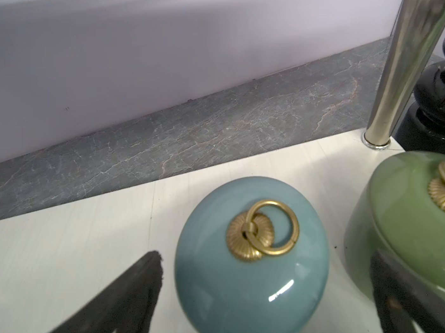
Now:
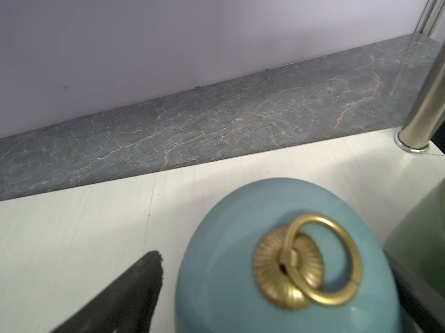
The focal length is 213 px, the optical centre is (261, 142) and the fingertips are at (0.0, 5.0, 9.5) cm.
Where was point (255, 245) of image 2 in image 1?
[228, 223]
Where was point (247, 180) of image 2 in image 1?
[229, 180]
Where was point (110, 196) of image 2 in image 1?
[115, 204]
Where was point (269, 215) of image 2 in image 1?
[238, 203]
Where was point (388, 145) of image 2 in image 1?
[356, 144]
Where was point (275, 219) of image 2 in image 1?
[242, 205]
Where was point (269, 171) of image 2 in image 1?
[253, 173]
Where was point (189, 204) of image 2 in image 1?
[185, 205]
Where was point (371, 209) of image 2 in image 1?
[339, 200]
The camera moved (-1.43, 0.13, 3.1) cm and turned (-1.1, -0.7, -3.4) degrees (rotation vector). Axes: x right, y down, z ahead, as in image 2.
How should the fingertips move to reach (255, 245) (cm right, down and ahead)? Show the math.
In image 1: (228, 223)
Lens distortion: small
Corrected for the turn = (228, 223) rotated by (1.1, 0.7, 3.4) degrees = (226, 216)
Parallax in x = 226 - 255 = -29 px
Pixels from centre = 226 - 261 = -35 px
Depth = (focal length × move right - pixels from centre × move ahead) / parallax = (213 × (-1.43) - (-35) × 3.1) / (-29) = (-304.59 - (-108.5)) / (-29) = -196.09 / (-29) = 6.8 cm
Right of the camera ≈ -0.2 cm
Down from the camera ≈ 3.1 cm
From the fingertips = (right, down, depth) - fingertips = (-0.2, 3.1, 6.8) - (0.0, 5.0, 9.5) = (-0.2, -1.9, -2.7) cm
Is that point where the fingertips would close? no
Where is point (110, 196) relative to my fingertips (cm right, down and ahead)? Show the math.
In image 1: (115, 204)
Lens distortion: small
Corrected for the turn = (115, 204) rotated by (1.1, 0.7, 3.4) degrees = (116, 191)
Parallax in x = 116 - 110 = 6 px, too small to triangulate
Depth by eye ≈ 18.4 cm
Right of the camera ≈ -13.0 cm
Down from the camera ≈ 4.3 cm
From the fingertips = (right, down, depth) - fingertips = (-13.0, 4.3, 18.4) - (0.0, 5.0, 9.5) = (-13.0, -0.7, 8.9) cm
Is that point where the fingertips would close? no
